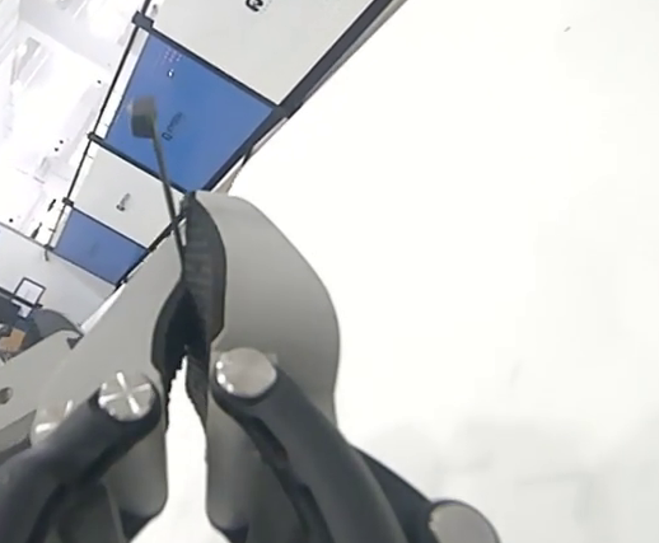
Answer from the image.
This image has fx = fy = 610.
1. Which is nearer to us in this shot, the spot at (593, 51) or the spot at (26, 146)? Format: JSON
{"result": "spot at (593, 51)"}
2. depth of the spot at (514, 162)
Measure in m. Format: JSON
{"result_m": 0.286}
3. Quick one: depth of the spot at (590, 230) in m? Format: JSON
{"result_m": 0.227}
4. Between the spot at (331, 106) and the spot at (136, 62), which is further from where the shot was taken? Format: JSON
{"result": "spot at (136, 62)"}
